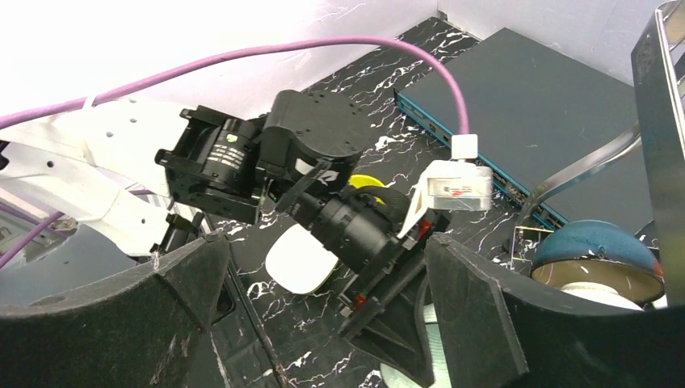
less depth (the point at (332,65) vs the dark blue bowl at (594,242)) ... The dark blue bowl at (594,242)
distance from camera to the point at (226,158) ... 27 cm
line length the point at (332,65) to the dark blue bowl at (594,242) ... 66 cm
